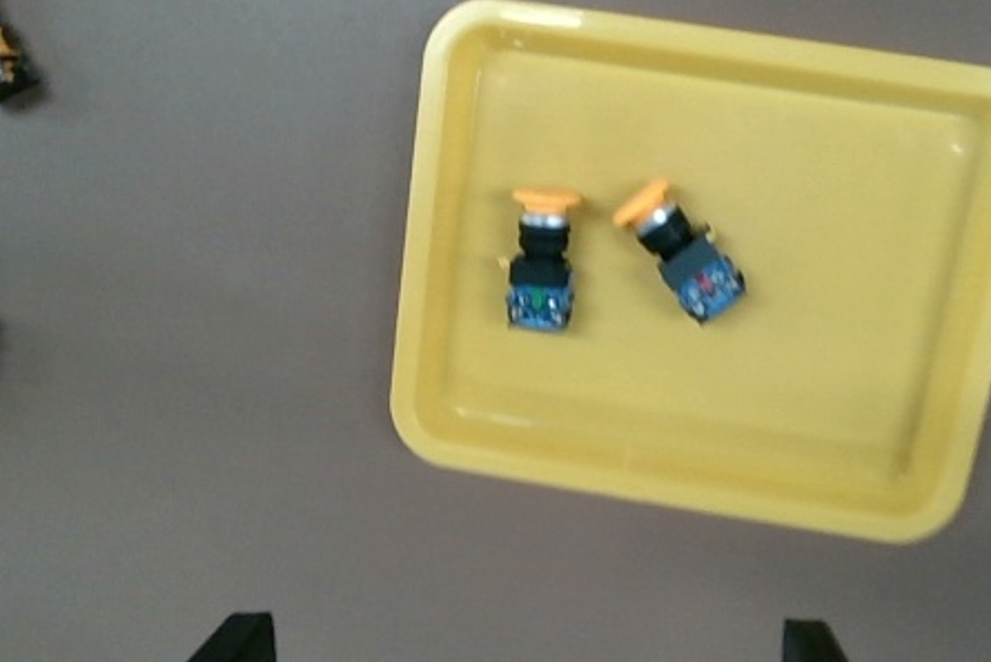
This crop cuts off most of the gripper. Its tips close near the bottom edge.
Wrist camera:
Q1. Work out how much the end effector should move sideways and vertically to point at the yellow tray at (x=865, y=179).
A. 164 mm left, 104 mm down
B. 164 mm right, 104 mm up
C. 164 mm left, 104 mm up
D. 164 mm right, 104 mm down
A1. B. 164 mm right, 104 mm up

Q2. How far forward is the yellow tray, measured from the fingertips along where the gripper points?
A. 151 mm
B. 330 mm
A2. B. 330 mm

